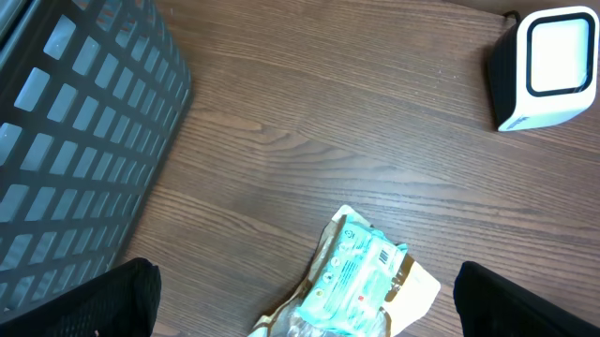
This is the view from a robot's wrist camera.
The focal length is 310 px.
Side offset from my fingertips to the basket seen at (76, 140)? Round it. -> It comes to 7 inches left.
How far does the hand have to reach forward to get level with the basket seen at (76, 140)? Round it. -> The basket seen at (76, 140) is 6 inches ahead.
